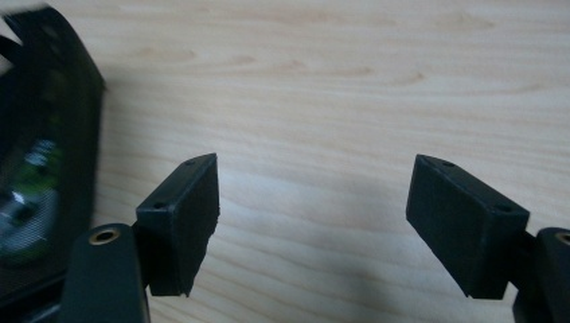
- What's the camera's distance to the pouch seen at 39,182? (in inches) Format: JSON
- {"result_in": 4.9}
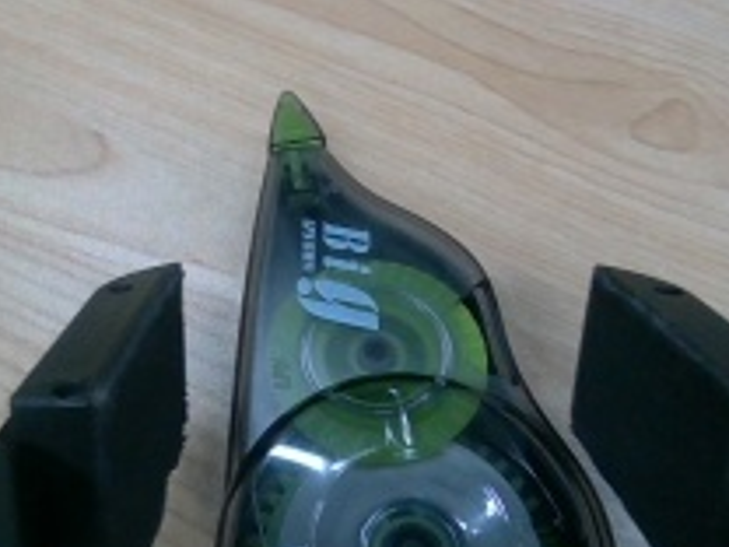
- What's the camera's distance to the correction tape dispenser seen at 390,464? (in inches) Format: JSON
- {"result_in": 3.8}
